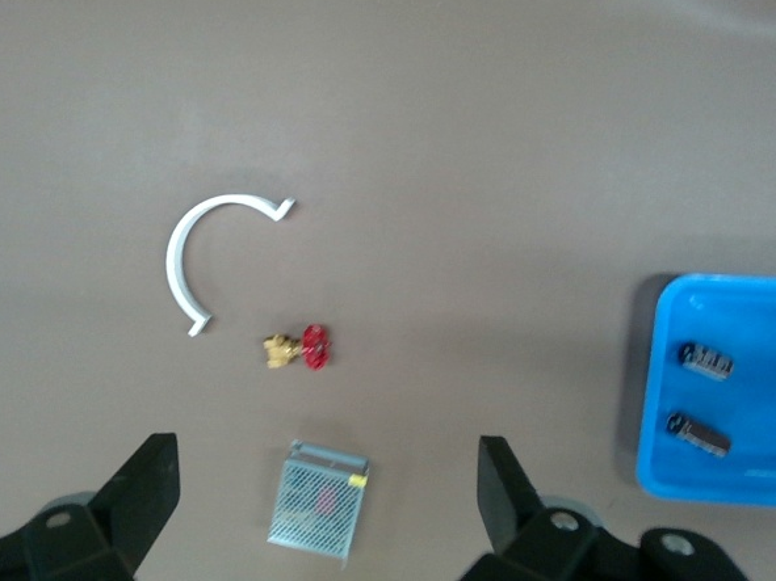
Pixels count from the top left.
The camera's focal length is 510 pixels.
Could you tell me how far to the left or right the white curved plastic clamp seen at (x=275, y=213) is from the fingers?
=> 87 mm to the left
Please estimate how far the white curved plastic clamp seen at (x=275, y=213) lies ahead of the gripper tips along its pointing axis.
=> 422 mm
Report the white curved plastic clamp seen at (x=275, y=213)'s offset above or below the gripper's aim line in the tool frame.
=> 92 mm up
